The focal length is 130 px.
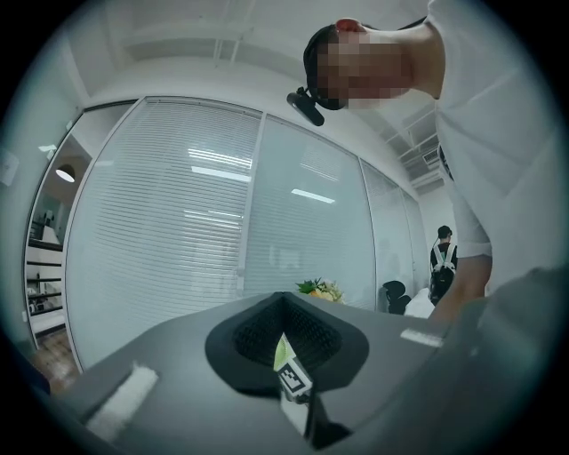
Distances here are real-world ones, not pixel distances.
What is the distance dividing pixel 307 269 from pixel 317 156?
2.824 feet

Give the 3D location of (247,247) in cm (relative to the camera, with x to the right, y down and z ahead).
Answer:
(-18.6, 10.3, 64.0)

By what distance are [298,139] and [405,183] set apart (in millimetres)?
2225

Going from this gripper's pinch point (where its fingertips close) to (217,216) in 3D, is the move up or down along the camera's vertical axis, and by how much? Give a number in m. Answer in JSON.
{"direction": "up", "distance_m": 0.104}

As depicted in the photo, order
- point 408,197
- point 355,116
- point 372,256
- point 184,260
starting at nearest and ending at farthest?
point 184,260, point 372,256, point 355,116, point 408,197

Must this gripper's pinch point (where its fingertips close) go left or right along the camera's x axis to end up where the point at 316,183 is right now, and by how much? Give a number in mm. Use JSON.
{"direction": "right", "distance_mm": 209}

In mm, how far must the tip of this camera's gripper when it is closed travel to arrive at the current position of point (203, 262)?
590

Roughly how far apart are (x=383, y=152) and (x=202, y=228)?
2.544 metres

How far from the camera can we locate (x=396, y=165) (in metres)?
1.838

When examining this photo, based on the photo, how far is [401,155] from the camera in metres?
1.914

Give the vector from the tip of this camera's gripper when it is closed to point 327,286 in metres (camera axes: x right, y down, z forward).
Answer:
(0.191, 0.230, 0.475)

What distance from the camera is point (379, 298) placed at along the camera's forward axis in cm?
94.1

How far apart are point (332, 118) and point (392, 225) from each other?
4.641ft

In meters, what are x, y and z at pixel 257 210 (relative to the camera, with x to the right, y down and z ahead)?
(-0.149, -0.088, 0.702)

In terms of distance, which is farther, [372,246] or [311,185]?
[372,246]

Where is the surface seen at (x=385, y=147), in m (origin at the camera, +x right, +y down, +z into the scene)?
(1.720, -1.359, 1.793)

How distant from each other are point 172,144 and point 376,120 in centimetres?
274.2

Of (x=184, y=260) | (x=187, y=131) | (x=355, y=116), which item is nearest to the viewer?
(x=184, y=260)

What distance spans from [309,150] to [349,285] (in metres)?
1.060

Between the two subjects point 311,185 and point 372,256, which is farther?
point 372,256

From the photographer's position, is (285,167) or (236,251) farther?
(285,167)

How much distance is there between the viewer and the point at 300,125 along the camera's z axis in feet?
3.263

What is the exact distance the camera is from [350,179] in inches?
43.19

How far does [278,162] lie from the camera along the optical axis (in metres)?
0.829

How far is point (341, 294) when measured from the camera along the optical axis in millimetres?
583

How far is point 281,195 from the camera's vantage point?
30.64 inches

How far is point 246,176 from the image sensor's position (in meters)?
0.720
